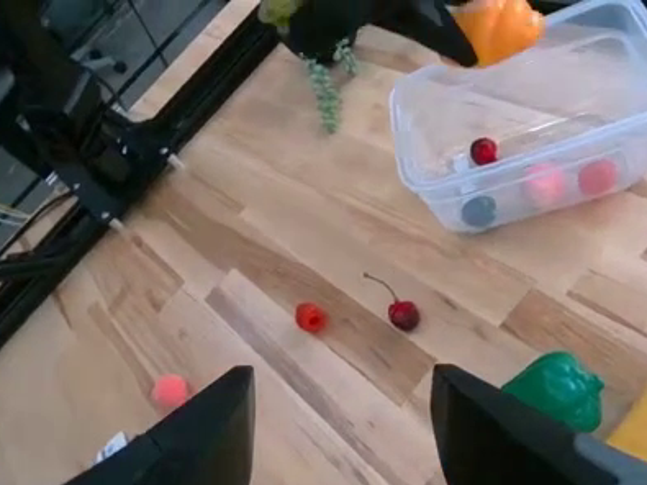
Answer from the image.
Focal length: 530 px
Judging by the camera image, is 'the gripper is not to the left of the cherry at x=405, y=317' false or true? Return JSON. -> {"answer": "false"}
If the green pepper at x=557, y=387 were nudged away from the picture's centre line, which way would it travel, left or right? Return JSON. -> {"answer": "right"}
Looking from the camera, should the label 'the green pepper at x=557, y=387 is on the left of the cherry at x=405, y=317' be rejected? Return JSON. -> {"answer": "yes"}
